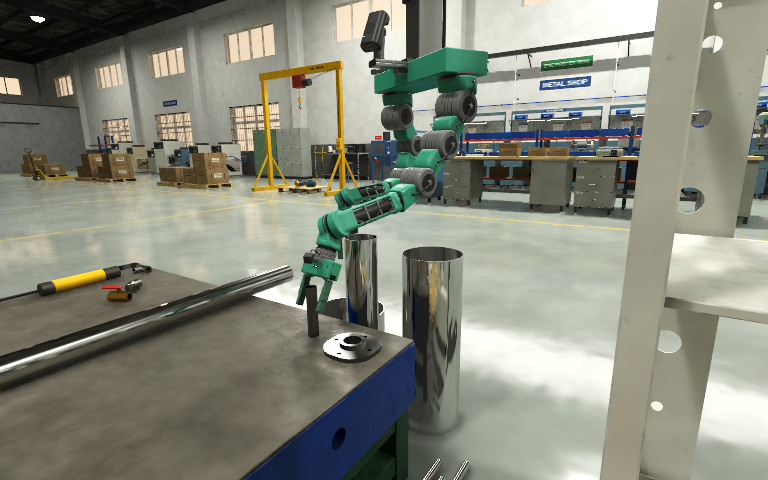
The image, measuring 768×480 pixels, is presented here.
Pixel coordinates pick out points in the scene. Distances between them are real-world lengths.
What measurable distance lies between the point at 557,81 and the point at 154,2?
54.360 ft

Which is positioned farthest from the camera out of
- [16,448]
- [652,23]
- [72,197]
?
[72,197]

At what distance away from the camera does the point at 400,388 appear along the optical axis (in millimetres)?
1115

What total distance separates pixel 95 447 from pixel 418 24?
1604mm

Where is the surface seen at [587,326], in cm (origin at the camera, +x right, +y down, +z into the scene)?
(115.3, 49.0, 229.8)

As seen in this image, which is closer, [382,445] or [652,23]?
[382,445]

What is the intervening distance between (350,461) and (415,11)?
1.546m

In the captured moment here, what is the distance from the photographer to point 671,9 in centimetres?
43.8

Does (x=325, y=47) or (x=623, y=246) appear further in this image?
(x=325, y=47)

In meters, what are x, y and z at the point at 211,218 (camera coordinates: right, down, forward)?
(-2.620, -0.327, 6.163)

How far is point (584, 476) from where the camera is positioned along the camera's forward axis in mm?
1252

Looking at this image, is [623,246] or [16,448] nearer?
[16,448]

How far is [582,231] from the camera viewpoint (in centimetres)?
488.7

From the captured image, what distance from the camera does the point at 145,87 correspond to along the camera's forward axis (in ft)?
64.733

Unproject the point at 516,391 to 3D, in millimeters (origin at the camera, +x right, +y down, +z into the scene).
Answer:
(553, 632, 1693)

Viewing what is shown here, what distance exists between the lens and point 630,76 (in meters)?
9.089

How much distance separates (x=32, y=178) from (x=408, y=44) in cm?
2096.8

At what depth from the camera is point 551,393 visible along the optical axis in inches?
66.00

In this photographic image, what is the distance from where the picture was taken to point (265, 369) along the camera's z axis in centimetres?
101.2

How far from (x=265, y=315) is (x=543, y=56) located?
10.754 metres

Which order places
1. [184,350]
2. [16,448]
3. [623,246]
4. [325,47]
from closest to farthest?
[16,448] → [184,350] → [623,246] → [325,47]

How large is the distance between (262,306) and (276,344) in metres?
0.312

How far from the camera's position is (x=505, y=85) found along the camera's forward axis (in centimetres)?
1058.5
